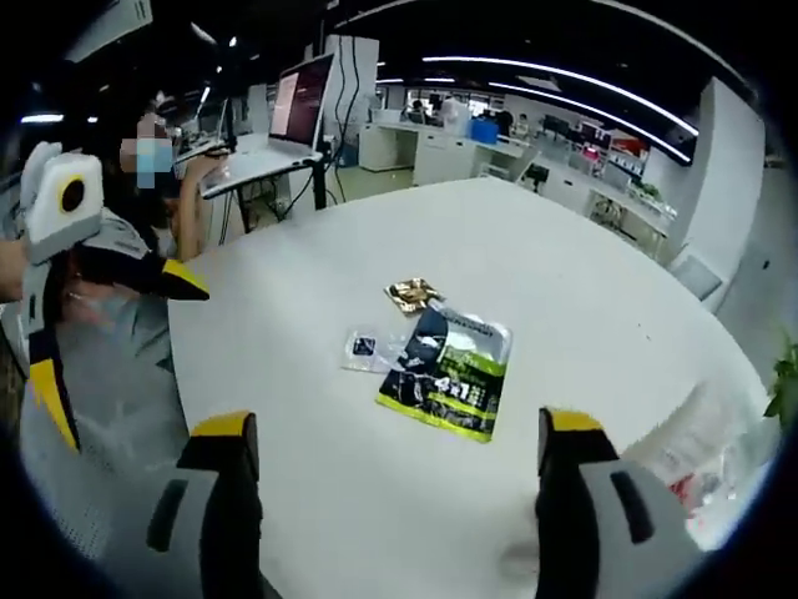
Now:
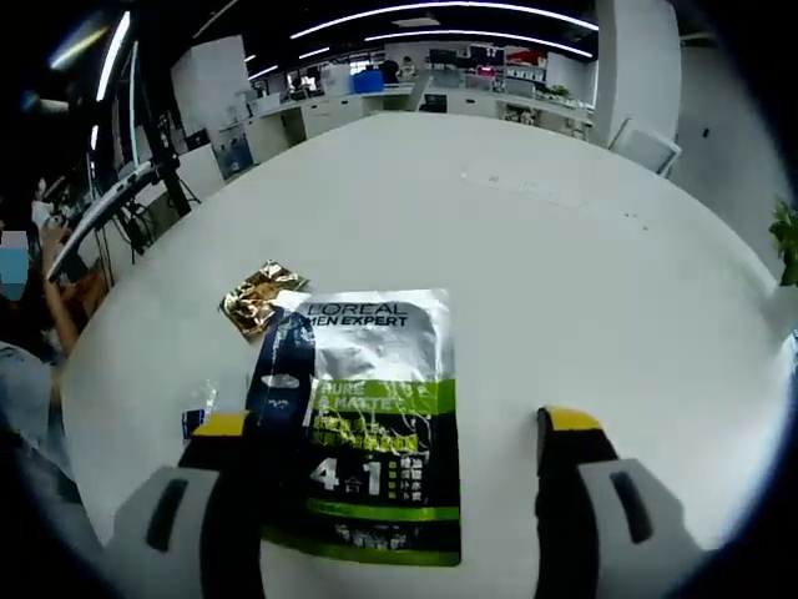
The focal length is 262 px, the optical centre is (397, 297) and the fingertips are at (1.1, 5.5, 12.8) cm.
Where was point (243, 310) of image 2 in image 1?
[404, 298]
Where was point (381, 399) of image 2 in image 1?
[473, 361]
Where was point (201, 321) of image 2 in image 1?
[362, 292]
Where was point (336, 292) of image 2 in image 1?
[459, 310]
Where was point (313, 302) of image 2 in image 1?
[448, 310]
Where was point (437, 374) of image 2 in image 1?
[499, 361]
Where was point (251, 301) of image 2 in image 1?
[409, 295]
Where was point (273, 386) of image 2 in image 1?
[423, 341]
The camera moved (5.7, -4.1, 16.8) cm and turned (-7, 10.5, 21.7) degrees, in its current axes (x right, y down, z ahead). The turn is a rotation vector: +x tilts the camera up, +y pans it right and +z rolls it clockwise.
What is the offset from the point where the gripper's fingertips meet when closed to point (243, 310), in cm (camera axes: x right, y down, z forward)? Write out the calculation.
In image 1: (404, 298)
Lens distortion: too large to triangulate
Depth ≈ 17.8 cm
Right of the camera ≈ -11.9 cm
Down from the camera ≈ 1.0 cm
From the fingertips = (right, down, depth) − fingertips = (-11.9, 1.0, 17.8) − (1.1, 5.5, 12.8) = (-13.0, -4.5, 5.0) cm
Is that point where the fingertips would close? no
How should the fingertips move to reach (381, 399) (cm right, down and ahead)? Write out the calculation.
In image 1: (473, 361)
Lens distortion: small
Without the rotation = (473, 361) rotated by (7, -10.5, -21.7) degrees = (435, 305)
Parallax in y = 305 − 399 = -94 px
Pixels from centre = 305 − 297 = 8 px
Depth = (focal length × move down − pixels from centre × move ahead) ÷ parallax = (262 × (-4.1) − 8 × 16.8) ÷ (-94) = (-1074.2 − 134.4) ÷ (-94) = -1208.6 ÷ (-94) = 12.9 cm
Right of the camera ≈ -0.8 cm
Down from the camera ≈ 5.2 cm
From the fingertips = (right, down, depth) − fingertips = (-0.8, 5.2, 12.9) − (1.1, 5.5, 12.8) = (-1.9, -0.3, 0.1) cm
Is that point where the fingertips would close? yes
